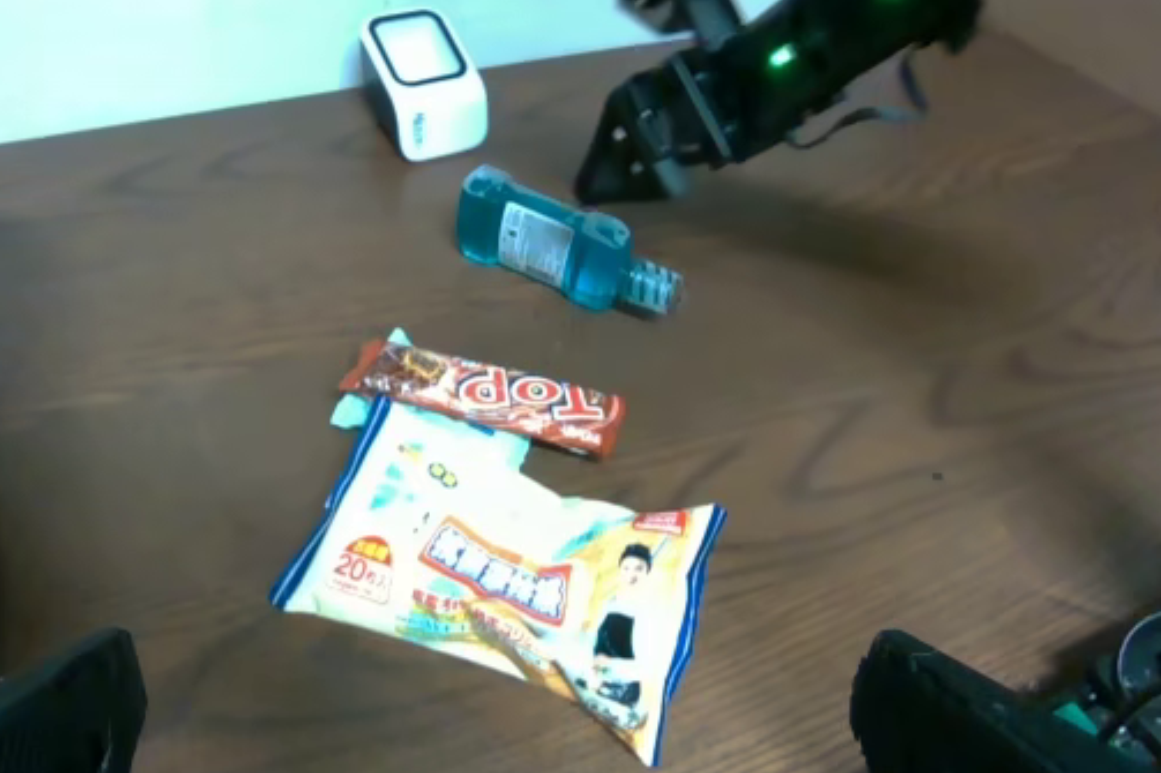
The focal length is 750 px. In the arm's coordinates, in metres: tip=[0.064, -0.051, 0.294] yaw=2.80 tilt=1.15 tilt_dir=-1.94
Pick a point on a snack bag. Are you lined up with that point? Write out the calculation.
Snack bag: at (541, 582)
Spot straight below the gripper: below the picture
Error right in the picture: about 0.043 m
Error up in the picture: about 0.149 m
Picture right, in the arm's axes = (cos(yaw), sin(yaw)) = (cos(2.80), sin(2.80)) = (-0.942, 0.335)
Picture up, in the arm's axes = (-sin(yaw), cos(yaw)) = (-0.335, -0.942)
Move = error right * picture right + error up * picture up = 0.043 * (-0.942, 0.335) + 0.149 * (-0.335, -0.942) = (-0.090, -0.126) m
Goal = tip + move = (0.064, -0.051) + (-0.090, -0.126) = (-0.026, -0.177) m
Distance to move = sqrt((-0.090)^2 + (-0.126)^2) = 0.155 m
Lined up (within 0.02 m)? 0.155 >= 0.02, so no
